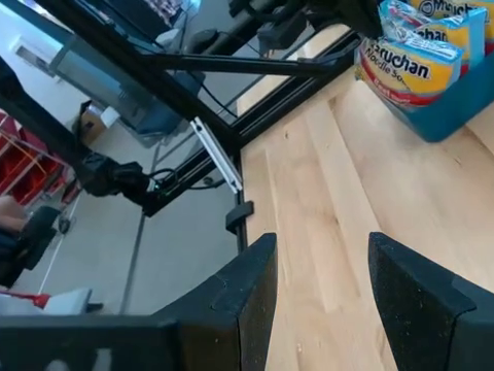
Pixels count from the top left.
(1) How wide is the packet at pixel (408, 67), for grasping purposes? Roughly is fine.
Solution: 69 millimetres
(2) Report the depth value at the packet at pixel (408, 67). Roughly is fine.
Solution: 324 millimetres
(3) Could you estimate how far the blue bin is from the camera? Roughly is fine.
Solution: 357 millimetres
